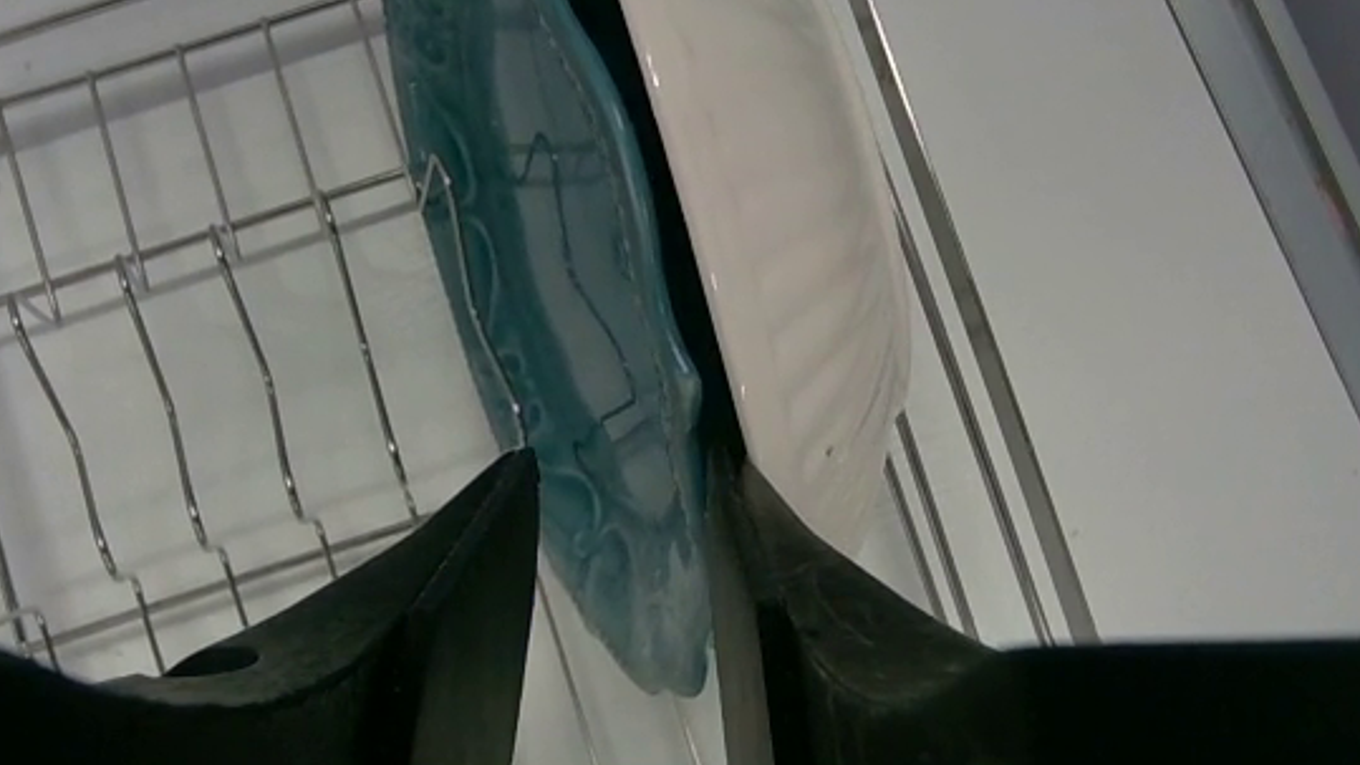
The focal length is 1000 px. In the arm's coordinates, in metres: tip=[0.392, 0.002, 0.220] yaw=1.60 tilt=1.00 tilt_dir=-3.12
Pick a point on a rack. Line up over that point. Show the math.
Rack: at (172, 427)
Spot straight below the gripper: (639, 468)
Offset right in the image ≈ -0.157 m
Offset up in the image ≈ 0.015 m
Image right, in the arm's axes = (cos(yaw), sin(yaw)) = (cos(1.60), sin(1.60)) = (-0.029, 1.000)
Image up, in the arm's axes = (-sin(yaw), cos(yaw)) = (-1.000, -0.029)
Move = offset right * image right + offset up * image up = -0.157 * (-0.029, 1.000) + 0.015 * (-1.000, -0.029) = (-0.010, -0.157) m
Target = tip + move = (0.392, 0.002) + (-0.010, -0.157) = (0.382, -0.155) m
Distance to move = sqrt((-0.010)^2 + (-0.157)^2) = 0.157 m
Lined up before moving (within 0.02 m)? 0.157 >= 0.02, so no
